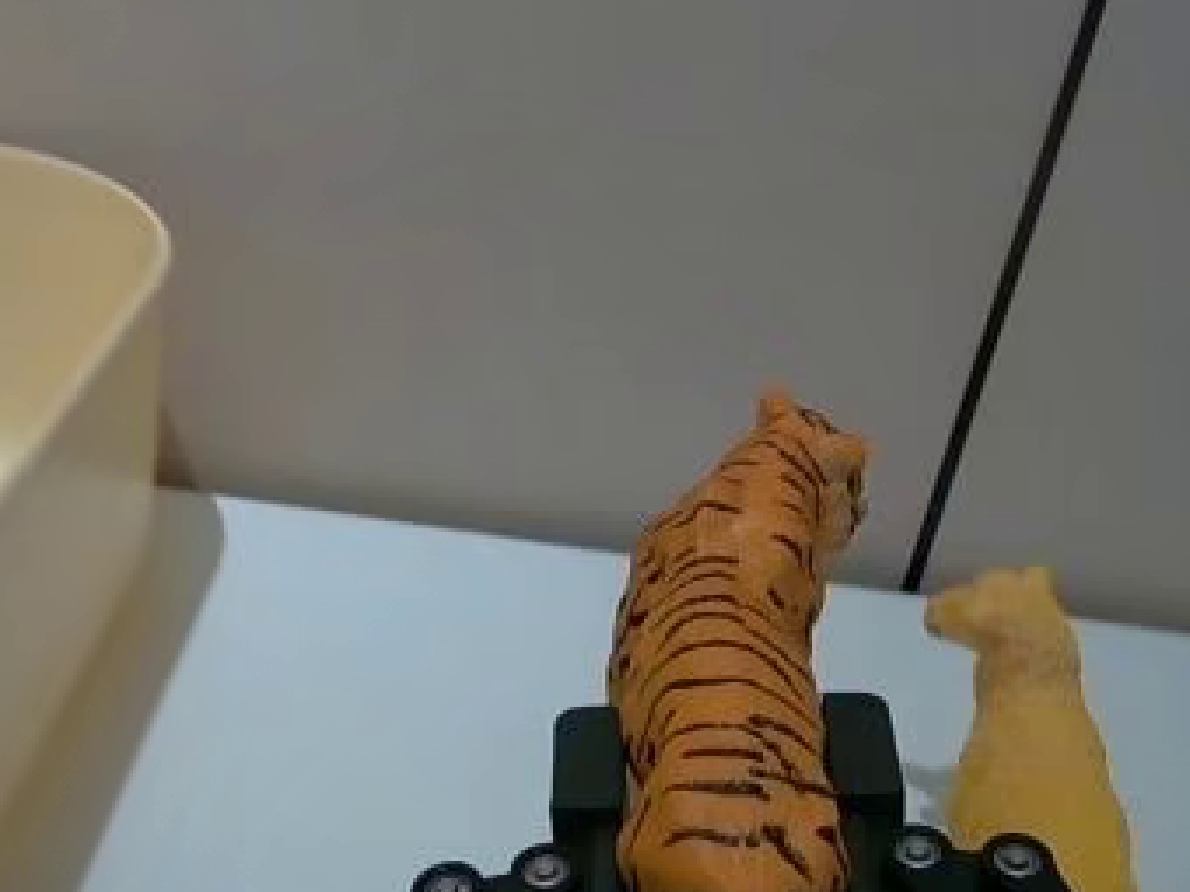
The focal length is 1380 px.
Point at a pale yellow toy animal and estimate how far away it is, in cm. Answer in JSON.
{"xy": [1041, 753], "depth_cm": 22.7}
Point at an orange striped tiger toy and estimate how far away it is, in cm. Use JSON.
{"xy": [733, 666], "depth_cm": 15.9}
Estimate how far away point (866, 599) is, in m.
0.35
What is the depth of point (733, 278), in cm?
31.5
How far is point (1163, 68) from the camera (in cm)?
28.3
